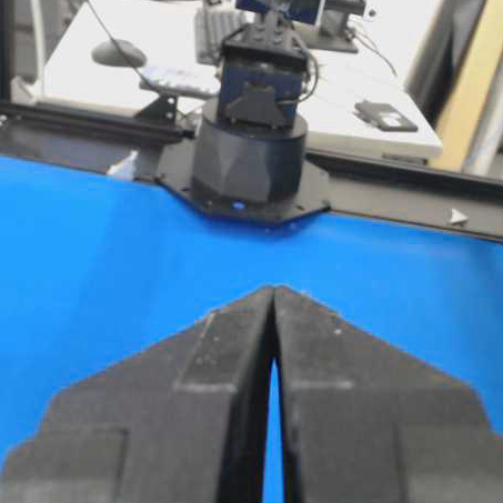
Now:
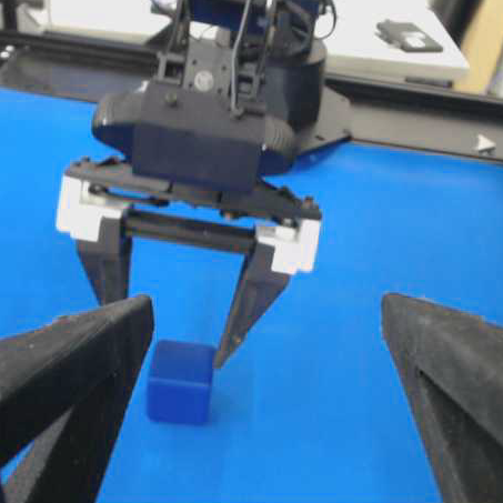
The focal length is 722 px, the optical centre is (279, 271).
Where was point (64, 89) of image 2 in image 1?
[55, 157]
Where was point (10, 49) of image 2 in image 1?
[3, 118]
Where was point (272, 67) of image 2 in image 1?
[256, 140]
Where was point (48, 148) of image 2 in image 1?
[37, 212]
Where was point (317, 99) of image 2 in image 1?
[298, 171]
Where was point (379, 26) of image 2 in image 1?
[357, 106]
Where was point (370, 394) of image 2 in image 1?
hidden
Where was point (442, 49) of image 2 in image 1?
[417, 128]
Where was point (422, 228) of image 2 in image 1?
[398, 295]
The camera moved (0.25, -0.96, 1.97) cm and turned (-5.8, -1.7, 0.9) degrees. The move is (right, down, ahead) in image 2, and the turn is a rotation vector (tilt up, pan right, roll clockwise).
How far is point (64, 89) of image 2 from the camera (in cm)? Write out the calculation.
Same point in image 1: (55, 157)
Lens distortion: small
Without the rotation = (55, 157) rotated by (5.8, 1.7, -0.9) degrees = (71, 85)
Shift in x = 71 - 64 = 7 px, too small to triangulate
Estimated depth ~ 81.1 cm
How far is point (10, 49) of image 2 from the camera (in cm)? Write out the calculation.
Same point in image 1: (3, 118)
Lens distortion: small
Without the rotation = (3, 118) rotated by (5.8, 1.7, -0.9) degrees = (17, 46)
Shift in x = 17 - 10 = 7 px, too small to triangulate
Estimated depth ~ 87.5 cm
